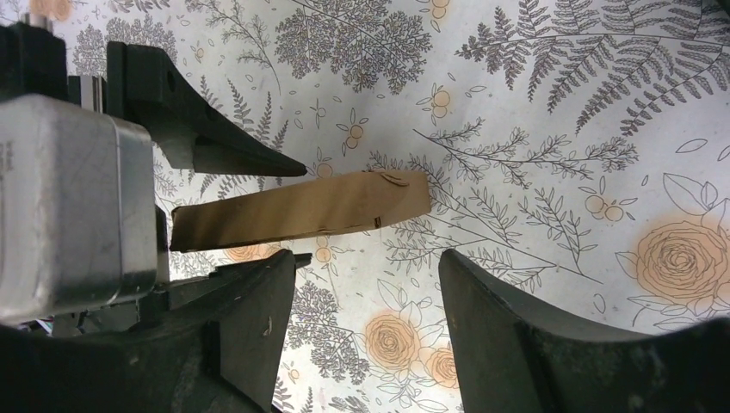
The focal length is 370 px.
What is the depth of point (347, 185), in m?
0.164
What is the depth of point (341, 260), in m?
0.268
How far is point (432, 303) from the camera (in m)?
0.242
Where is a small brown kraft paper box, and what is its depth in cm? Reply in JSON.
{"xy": [358, 201], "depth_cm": 15.9}
